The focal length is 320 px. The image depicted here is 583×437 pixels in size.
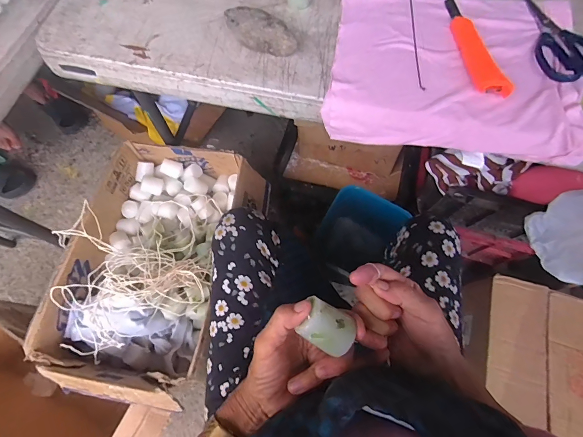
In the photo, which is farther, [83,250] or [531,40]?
[83,250]

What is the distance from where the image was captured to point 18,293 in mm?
1027

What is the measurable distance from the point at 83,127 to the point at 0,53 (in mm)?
925

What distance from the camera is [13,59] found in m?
0.447

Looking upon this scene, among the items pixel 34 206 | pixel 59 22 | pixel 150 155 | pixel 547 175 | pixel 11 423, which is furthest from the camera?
pixel 34 206

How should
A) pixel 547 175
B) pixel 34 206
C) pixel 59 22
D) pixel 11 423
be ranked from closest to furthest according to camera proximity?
1. pixel 59 22
2. pixel 547 175
3. pixel 11 423
4. pixel 34 206

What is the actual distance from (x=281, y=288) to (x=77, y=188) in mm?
1040

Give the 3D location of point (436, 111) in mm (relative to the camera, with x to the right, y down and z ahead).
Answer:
(181, -134, 401)

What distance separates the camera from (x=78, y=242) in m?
0.605

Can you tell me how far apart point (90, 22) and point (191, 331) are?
55.1 cm

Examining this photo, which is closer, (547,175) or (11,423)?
(547,175)

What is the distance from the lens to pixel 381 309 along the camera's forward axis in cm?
30.1

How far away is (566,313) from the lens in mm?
799

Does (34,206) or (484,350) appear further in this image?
(34,206)

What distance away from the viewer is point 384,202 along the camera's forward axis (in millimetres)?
746

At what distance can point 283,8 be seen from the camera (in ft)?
1.539

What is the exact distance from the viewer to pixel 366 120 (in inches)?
16.48

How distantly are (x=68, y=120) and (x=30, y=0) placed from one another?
0.885 metres

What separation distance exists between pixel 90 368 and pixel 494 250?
95.5cm

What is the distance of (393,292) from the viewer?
0.299 m

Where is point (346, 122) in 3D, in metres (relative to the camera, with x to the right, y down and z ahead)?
(0.073, -0.127, 0.424)

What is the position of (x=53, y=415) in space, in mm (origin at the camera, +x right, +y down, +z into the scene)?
(-635, 525, 879)

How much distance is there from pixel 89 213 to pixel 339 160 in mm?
634
